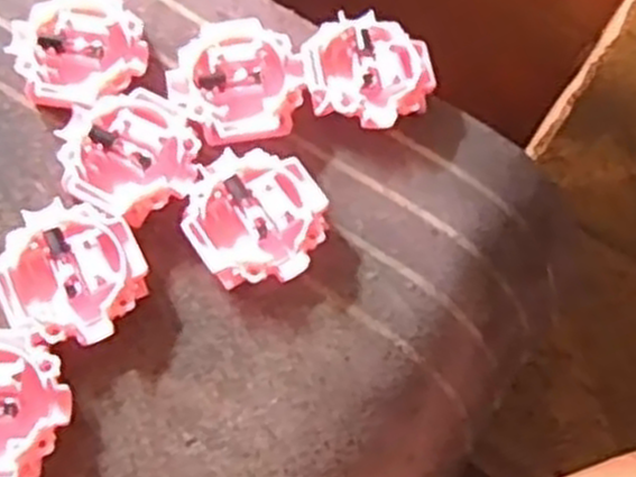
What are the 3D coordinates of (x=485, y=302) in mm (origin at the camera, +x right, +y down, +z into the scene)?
(66, 25, 354)

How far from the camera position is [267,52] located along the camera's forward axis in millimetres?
356

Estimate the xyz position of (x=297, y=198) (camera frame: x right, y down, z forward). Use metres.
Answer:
(-0.009, -0.016, 0.336)

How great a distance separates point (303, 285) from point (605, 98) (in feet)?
3.025

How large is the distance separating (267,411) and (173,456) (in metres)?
0.037

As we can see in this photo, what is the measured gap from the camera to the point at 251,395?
0.317 metres

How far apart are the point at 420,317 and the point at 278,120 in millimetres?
96

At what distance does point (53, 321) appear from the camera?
310 mm

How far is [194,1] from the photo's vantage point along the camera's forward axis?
0.379m

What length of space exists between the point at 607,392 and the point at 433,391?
2.490ft

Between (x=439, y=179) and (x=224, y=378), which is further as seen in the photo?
(x=439, y=179)

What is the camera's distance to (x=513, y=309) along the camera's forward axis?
1.197 feet

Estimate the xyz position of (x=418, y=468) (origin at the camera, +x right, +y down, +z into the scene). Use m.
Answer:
(0.038, 0.088, 0.338)

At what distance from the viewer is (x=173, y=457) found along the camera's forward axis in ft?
1.005

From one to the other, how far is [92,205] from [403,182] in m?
0.124

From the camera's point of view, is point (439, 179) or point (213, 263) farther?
point (439, 179)

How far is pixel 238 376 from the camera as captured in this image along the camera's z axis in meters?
0.319

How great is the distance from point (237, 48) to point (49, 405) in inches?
6.27

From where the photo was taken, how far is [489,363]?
36.2cm

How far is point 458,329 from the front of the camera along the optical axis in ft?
1.133
